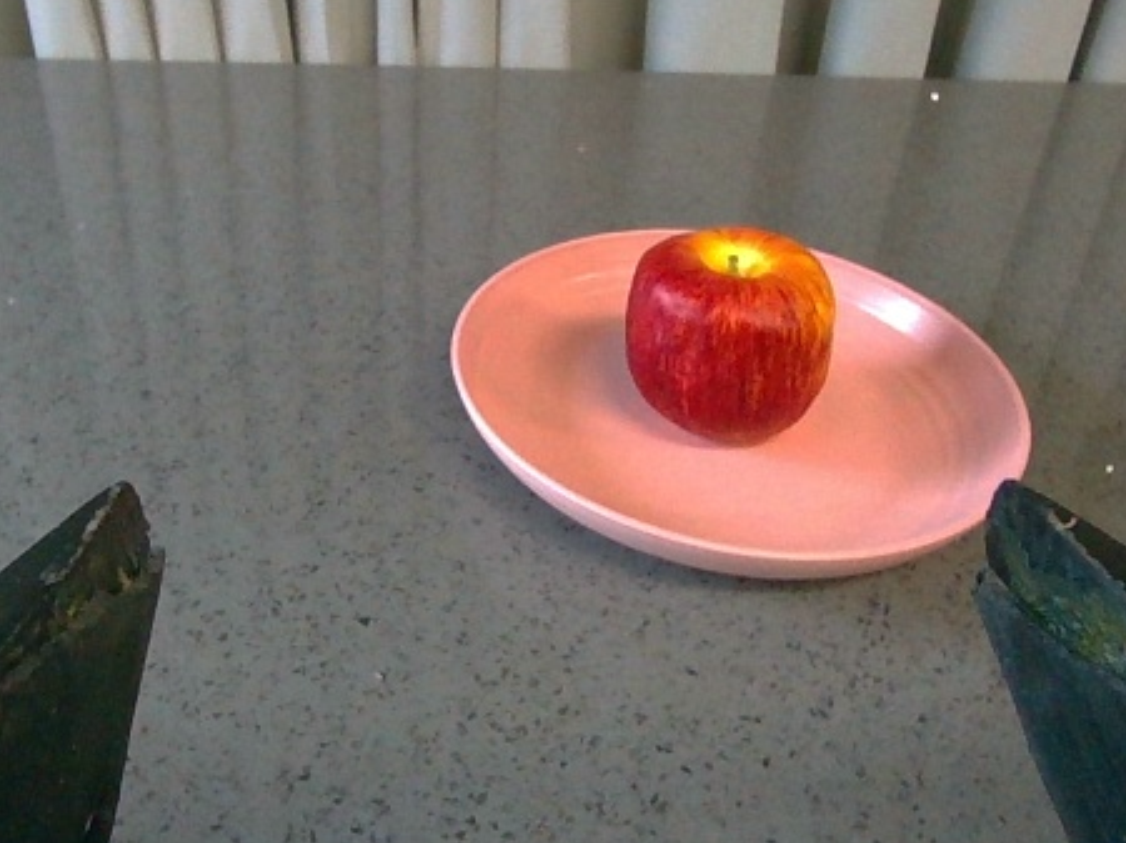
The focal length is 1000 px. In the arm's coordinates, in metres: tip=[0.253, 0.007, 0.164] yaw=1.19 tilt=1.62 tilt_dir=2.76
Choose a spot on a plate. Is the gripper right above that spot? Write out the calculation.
Plate: pixel (892, 466)
Spot straight below the gripper: below the picture
Offset right in the picture: about 0.143 m
Offset up in the picture: about 0.190 m
Picture right, in the arm's axes = (cos(yaw), sin(yaw)) = (cos(1.19), sin(1.19)) = (0.372, 0.928)
Picture up, in the arm's axes = (-sin(yaw), cos(yaw)) = (-0.928, 0.372)
Move = offset right * picture right + offset up * picture up = 0.143 * (0.372, 0.928) + 0.190 * (-0.928, 0.372) = (-0.123, 0.203) m
Goal = tip + move = (0.253, 0.007) + (-0.123, 0.203) = (0.130, 0.210) m
Length of the move = sqrt((-0.123)^2 + 0.203^2) = 0.237 m
Lined up (within 0.02 m)? 0.237 >= 0.02, so no
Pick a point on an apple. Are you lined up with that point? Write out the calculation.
Apple: pixel (729, 303)
Spot straight below the gripper: below the picture
Offset right in the picture: about 0.078 m
Offset up in the picture: about 0.193 m
Picture right, in the arm's axes = (cos(yaw), sin(yaw)) = (cos(1.19), sin(1.19)) = (0.372, 0.928)
Picture up, in the arm's axes = (-sin(yaw), cos(yaw)) = (-0.928, 0.372)
Move = offset right * picture right + offset up * picture up = 0.078 * (0.372, 0.928) + 0.193 * (-0.928, 0.372) = (-0.150, 0.144) m
Goal = tip + move = (0.253, 0.007) + (-0.150, 0.144) = (0.103, 0.151) m
Length of the move = sqrt((-0.150)^2 + 0.144^2) = 0.208 m
Lined up (within 0.02 m)? 0.208 >= 0.02, so no
